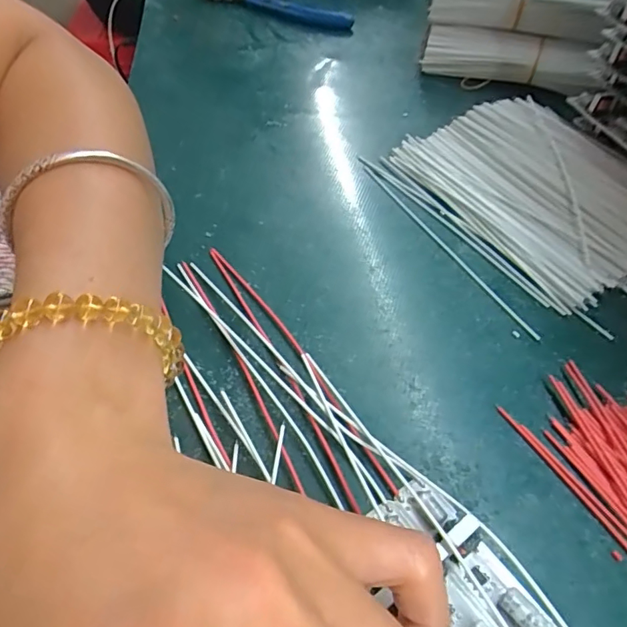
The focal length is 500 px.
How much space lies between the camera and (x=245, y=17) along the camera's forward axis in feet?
1.411

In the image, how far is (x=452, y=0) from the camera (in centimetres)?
32.5

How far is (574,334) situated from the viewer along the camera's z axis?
0.712 feet

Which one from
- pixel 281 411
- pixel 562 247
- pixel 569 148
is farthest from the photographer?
pixel 569 148

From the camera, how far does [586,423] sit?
188 millimetres

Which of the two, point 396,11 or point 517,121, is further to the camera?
point 396,11

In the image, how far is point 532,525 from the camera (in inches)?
6.53

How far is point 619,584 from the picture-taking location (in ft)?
0.508

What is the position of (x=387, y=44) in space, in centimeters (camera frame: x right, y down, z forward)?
(5.7, -20.9, 38.8)

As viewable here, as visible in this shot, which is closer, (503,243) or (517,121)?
(503,243)

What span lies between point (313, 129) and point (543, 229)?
14.8 cm

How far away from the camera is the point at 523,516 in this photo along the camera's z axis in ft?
0.550

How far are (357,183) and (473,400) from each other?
147 mm

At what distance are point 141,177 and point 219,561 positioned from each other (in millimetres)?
158

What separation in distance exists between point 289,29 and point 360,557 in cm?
41.3

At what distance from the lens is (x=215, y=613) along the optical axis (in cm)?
8.5

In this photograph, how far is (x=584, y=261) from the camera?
23.8 centimetres

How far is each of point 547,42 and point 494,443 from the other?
10.84 inches

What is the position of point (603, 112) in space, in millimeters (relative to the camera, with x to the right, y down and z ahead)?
(170, -118, 294)

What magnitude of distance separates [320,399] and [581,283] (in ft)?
0.443

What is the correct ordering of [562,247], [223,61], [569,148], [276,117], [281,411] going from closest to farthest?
[281,411] → [562,247] → [569,148] → [276,117] → [223,61]

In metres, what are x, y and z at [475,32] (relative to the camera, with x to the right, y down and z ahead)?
(0.108, -0.188, 0.335)

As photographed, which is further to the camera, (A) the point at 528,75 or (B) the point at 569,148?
(A) the point at 528,75
